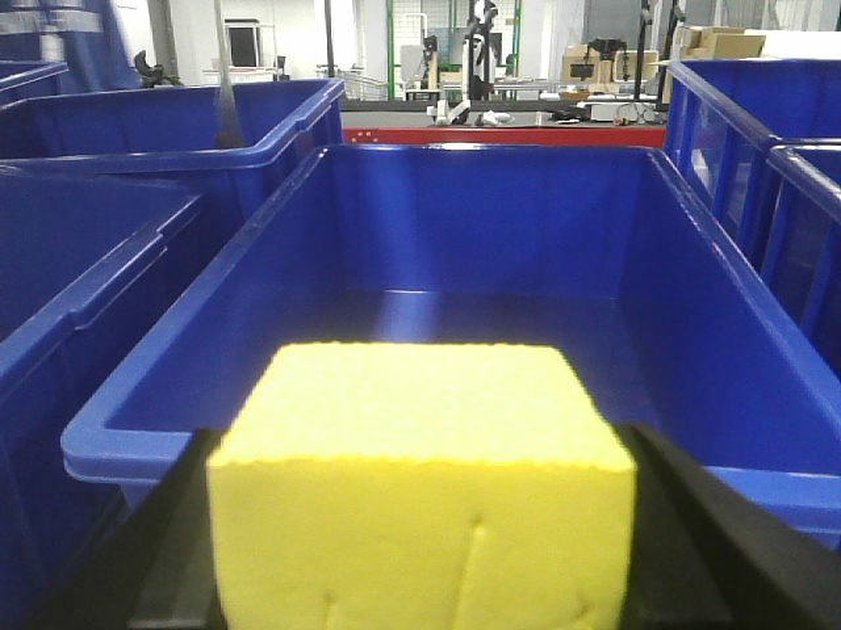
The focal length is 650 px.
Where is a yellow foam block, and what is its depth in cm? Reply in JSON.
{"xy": [404, 486], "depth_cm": 7.1}
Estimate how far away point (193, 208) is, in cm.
56.8
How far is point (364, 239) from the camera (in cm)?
73.0
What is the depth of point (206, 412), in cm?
40.4
